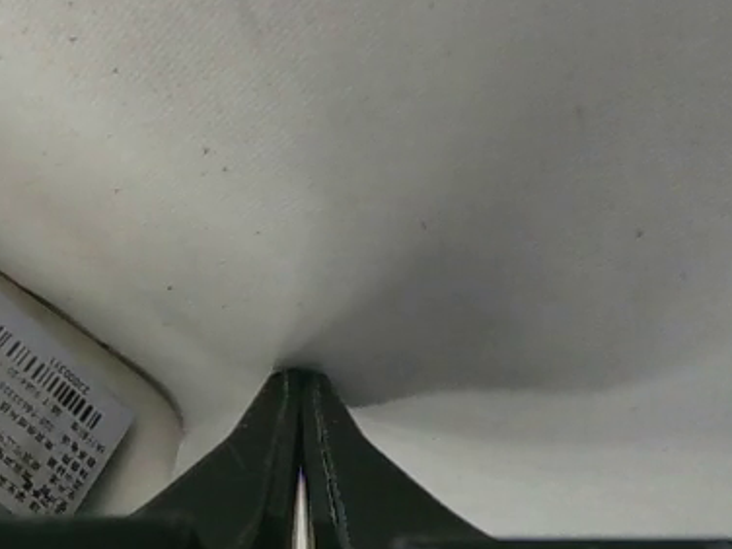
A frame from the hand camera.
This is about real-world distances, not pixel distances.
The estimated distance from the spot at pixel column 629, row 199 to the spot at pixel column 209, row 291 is 6.6 cm.
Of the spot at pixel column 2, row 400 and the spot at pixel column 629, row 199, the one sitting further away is the spot at pixel column 2, row 400.
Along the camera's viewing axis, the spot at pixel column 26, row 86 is 9.7 cm out.
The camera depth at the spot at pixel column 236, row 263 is 11.7 cm.
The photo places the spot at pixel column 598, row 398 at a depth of 12.4 cm.
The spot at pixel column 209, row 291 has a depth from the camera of 12.4 cm.
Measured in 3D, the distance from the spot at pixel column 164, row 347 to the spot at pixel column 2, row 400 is 3.0 cm.
